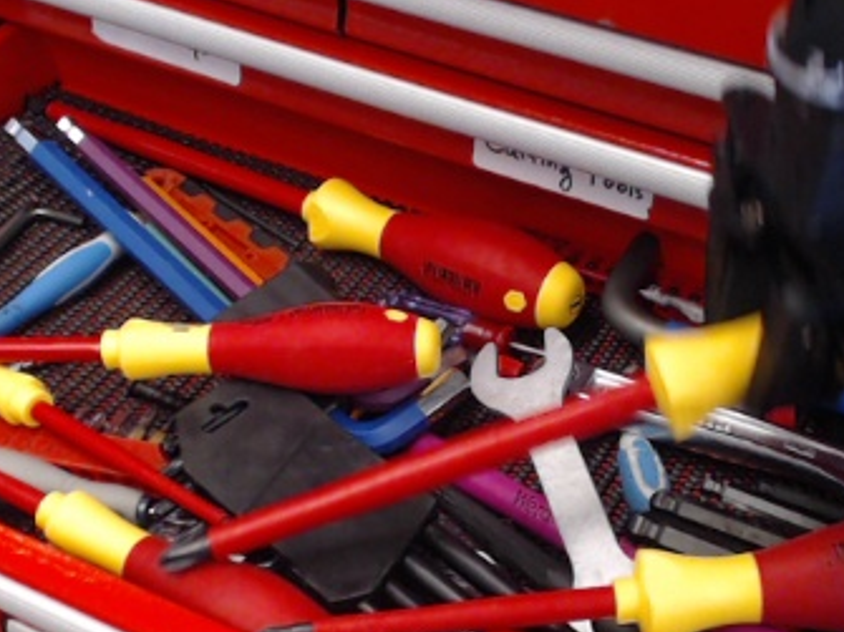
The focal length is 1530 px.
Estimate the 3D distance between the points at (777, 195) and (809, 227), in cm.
1.5
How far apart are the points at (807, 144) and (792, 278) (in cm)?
4.7
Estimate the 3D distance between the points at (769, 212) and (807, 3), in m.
0.058
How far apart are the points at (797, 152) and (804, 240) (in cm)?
2.2
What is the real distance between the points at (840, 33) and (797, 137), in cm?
3.2
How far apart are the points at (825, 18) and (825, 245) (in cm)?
5.7
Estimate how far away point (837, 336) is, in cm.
38.4
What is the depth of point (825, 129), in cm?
35.5
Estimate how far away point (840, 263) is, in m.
0.373
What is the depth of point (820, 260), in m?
0.375
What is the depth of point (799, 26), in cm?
35.0
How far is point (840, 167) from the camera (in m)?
0.364
